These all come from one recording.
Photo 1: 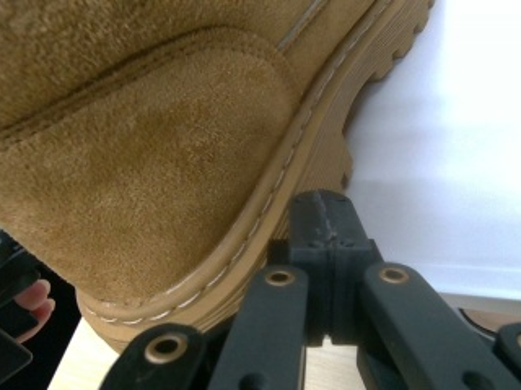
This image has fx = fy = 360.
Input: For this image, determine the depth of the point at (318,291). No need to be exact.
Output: ~3 inches
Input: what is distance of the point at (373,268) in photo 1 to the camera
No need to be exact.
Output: ~3 inches
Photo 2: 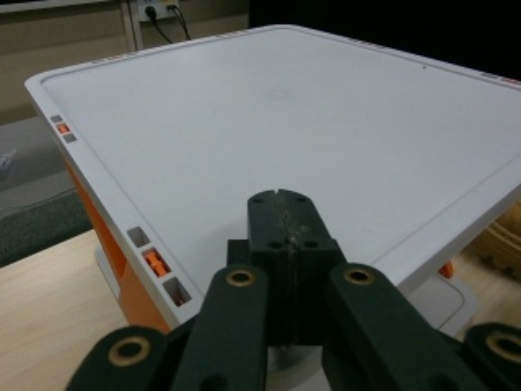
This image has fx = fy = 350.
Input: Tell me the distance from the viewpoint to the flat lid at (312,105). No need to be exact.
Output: ~8 inches
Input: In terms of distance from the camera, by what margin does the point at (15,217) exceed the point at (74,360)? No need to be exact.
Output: ~42 inches
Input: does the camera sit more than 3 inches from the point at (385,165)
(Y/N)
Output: Y
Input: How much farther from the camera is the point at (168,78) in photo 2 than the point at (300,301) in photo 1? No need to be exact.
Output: 7 inches
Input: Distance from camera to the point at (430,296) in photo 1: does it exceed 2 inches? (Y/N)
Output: Y
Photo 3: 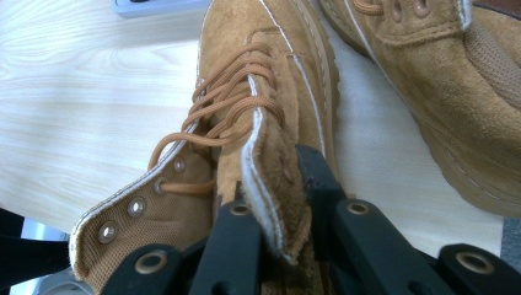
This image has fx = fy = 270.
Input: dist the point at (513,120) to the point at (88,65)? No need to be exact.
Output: ~19 inches
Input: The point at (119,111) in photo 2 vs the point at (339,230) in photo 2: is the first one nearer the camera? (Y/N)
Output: N
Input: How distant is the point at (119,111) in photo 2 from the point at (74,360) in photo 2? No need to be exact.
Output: ~7 inches
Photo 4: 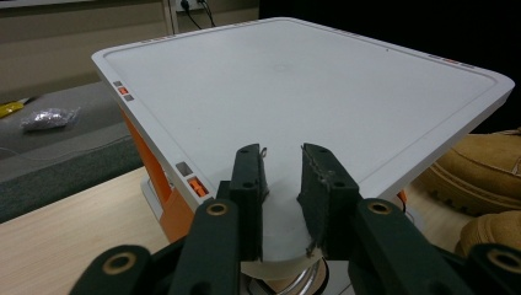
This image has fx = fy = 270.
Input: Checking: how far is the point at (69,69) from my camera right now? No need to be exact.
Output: ~47 inches
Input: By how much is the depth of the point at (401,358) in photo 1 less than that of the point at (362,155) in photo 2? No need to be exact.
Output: 4 inches
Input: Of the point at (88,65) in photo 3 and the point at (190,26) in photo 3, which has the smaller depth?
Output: the point at (190,26) in photo 3
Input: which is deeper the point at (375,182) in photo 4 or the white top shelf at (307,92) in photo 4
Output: the white top shelf at (307,92) in photo 4
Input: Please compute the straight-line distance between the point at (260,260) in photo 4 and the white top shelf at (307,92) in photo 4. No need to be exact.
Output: ~5 inches
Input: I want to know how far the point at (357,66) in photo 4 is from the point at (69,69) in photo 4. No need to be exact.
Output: ~54 inches
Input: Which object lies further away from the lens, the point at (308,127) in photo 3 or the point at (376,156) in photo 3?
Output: the point at (376,156) in photo 3
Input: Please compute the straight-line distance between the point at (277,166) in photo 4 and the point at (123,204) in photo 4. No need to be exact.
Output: ~11 inches
